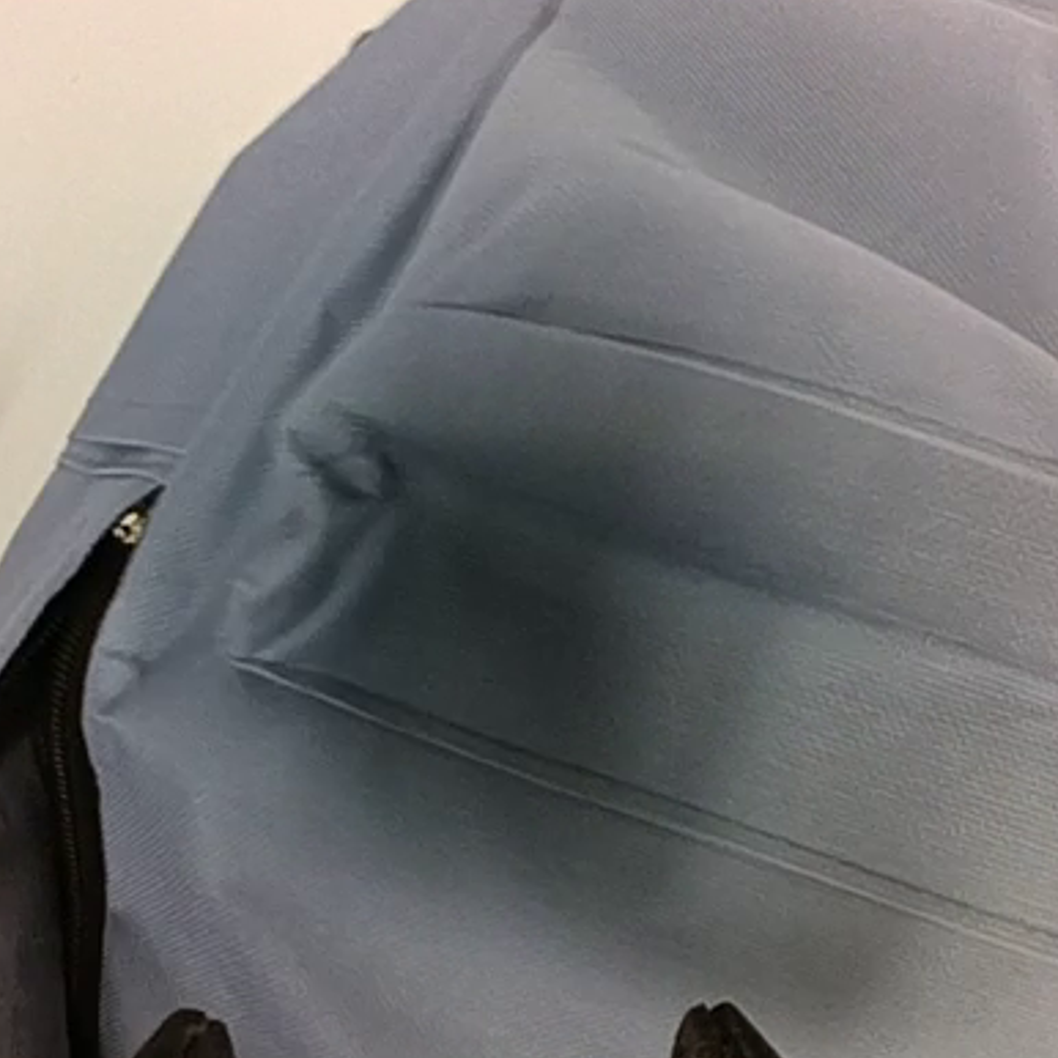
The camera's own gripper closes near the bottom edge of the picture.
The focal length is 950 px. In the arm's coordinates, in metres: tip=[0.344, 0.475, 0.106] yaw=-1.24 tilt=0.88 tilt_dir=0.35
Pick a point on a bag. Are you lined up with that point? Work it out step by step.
Bag: at (697, 511)
Going straight down, the gripper lands at: (486, 1010)
Error right in the picture: about 0.048 m
Error up in the picture: about 0.106 m
Picture right, in the arm's axes = (cos(yaw), sin(yaw)) = (cos(-1.24), sin(-1.24)) = (0.325, -0.946)
Picture up, in the arm's axes = (-sin(yaw), cos(yaw)) = (0.946, 0.325)
Move = error right * picture right + error up * picture up = 0.048 * (0.325, -0.946) + 0.106 * (0.946, 0.325) = (0.116, -0.011) m
Target = tip + move = (0.344, 0.475) + (0.116, -0.011) = (0.460, 0.464) m
Distance to move = sqrt(0.116^2 + (-0.011)^2) = 0.117 m
Lined up (within 0.02 m)? 0.117 >= 0.02, so no
